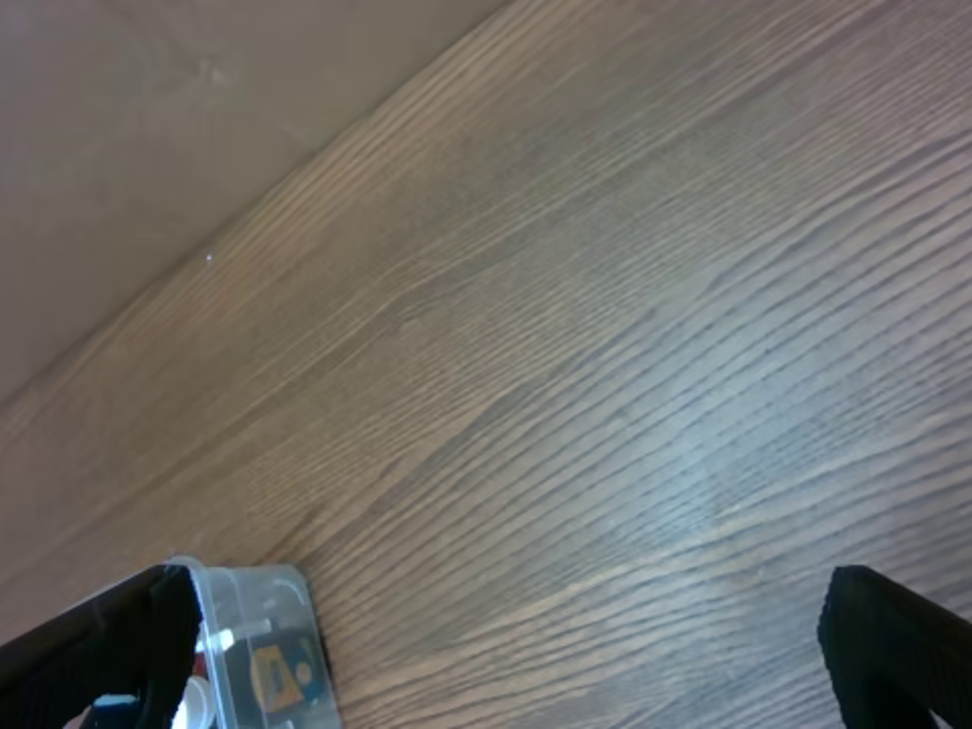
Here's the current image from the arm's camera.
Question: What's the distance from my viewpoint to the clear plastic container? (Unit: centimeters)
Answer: 39.0

